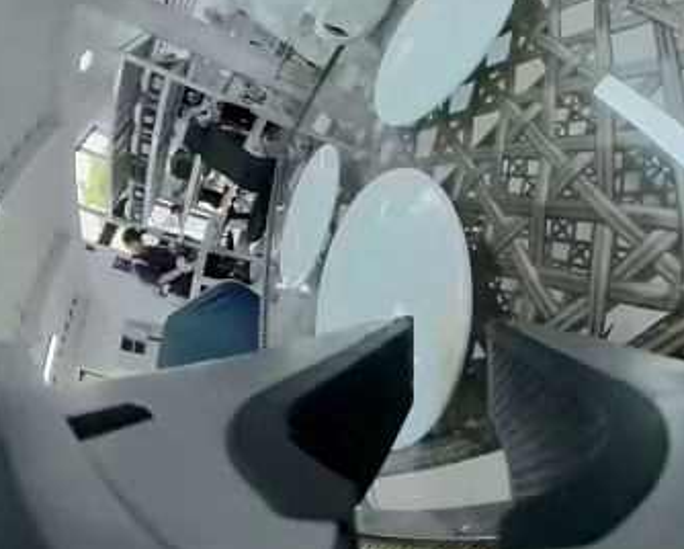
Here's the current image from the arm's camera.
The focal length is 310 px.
far object pixel column 373, row 80 vs pixel column 607, row 132: Pixel column 373, row 80
camera-to-pixel column 646, row 82 distance: 6.0 cm
lens-to-pixel column 332, row 218 distance: 28.3 cm
Euclidean distance pixel column 332, row 218 to pixel column 494, row 93: 18.0 cm
range to pixel column 674, row 285: 6.0 cm
